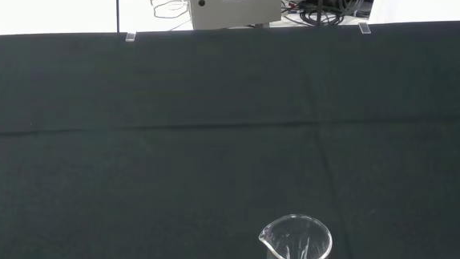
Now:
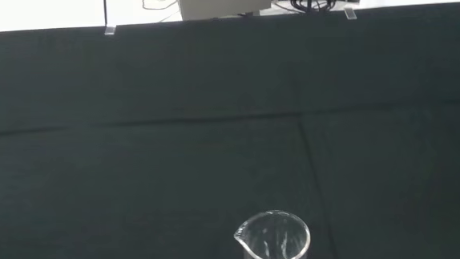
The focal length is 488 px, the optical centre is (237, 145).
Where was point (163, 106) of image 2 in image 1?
[184, 111]
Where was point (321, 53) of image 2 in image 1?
[337, 66]
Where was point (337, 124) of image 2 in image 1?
[353, 135]
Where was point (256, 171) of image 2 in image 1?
[275, 178]
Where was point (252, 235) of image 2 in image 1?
[275, 237]
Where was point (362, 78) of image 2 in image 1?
[377, 92]
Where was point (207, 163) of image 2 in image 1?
[226, 168]
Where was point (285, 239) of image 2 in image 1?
[307, 243]
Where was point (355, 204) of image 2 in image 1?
[371, 212]
